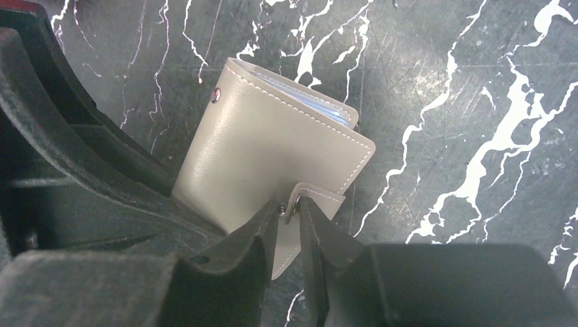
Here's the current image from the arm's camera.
Checking the spot at pixel (430, 109) against the spot at pixel (126, 229), the farther from the camera turns out to be the spot at pixel (430, 109).
From the viewpoint of this photo, the spot at pixel (327, 102) is 14 cm away.
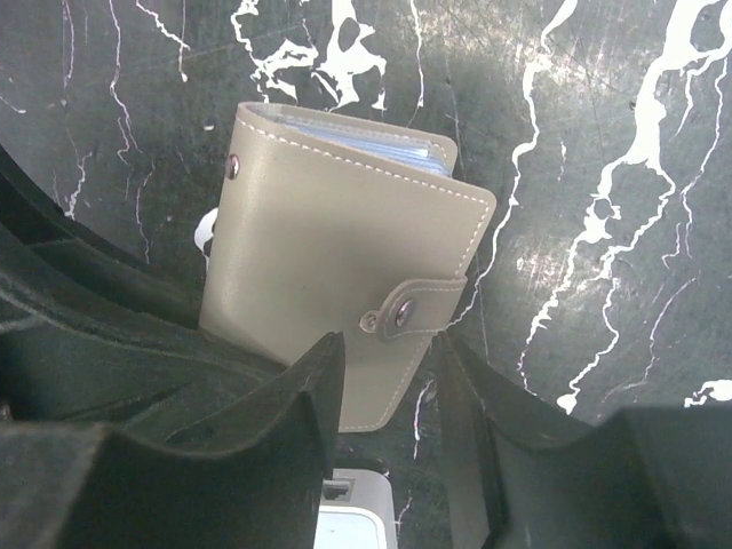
Checking the spot at pixel (265, 29) against the spot at pixel (645, 438), the farther from the camera turns out to be the spot at pixel (265, 29).
From the viewpoint of this photo, the spot at pixel (230, 329) is 15 cm away.
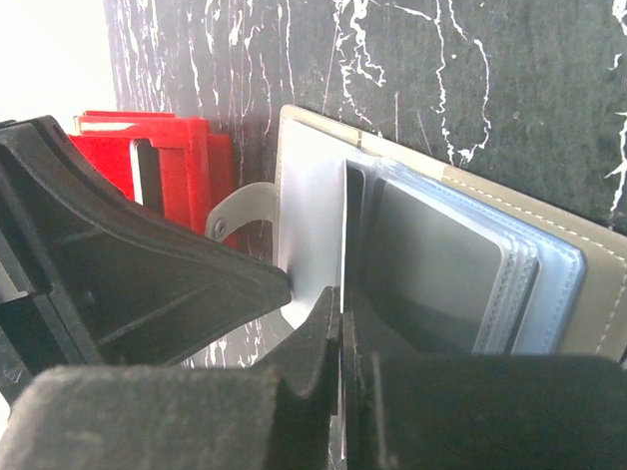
Checking the spot at pixel (381, 264) against the spot at pixel (333, 215), the farther from the camera turns out to be the spot at pixel (333, 215).
From the viewpoint of this photo, the spot at pixel (346, 208) is 15 cm away.
